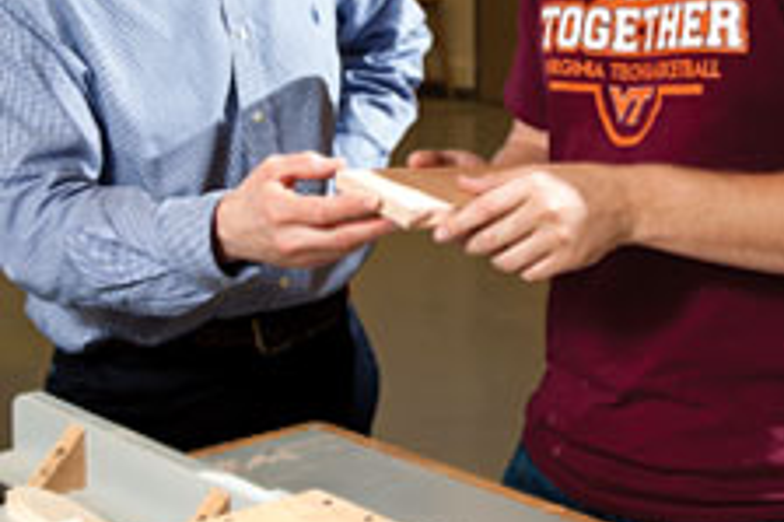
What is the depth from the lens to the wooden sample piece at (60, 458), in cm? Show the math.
Opposite edges: (82, 429), (39, 488)
Physical size across the line of sight ≈ 9.0 cm
Size in pixels = sqrt((82 - 39)^2 + (488 - 429)^2) = 73 px
Focal length ≈ 1580 px
Distance from the camera = focal length * physical size / size in pixels = 1580 * 9.0 / 73 = 194.8 cm
